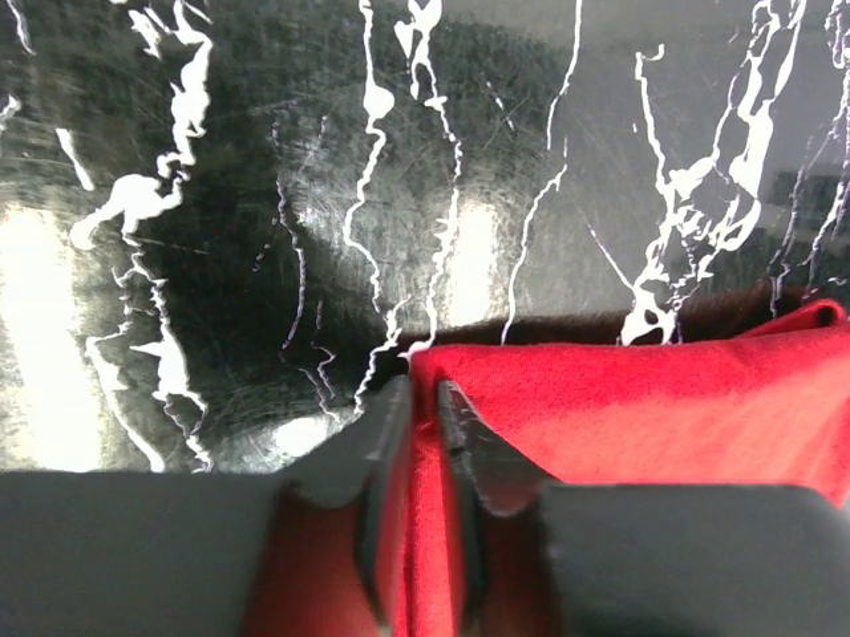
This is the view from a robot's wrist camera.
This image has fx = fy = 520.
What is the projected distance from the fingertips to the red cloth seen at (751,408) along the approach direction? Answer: 2.0cm
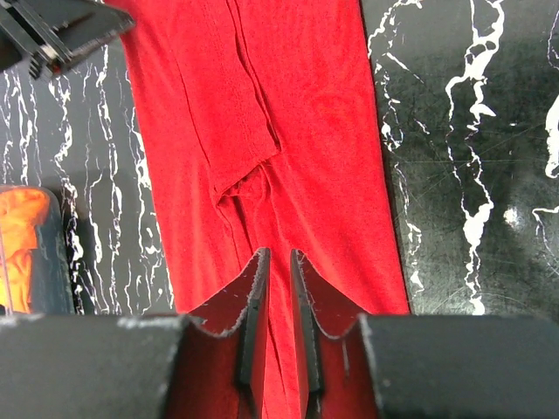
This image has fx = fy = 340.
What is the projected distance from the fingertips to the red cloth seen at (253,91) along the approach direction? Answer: 17.4cm
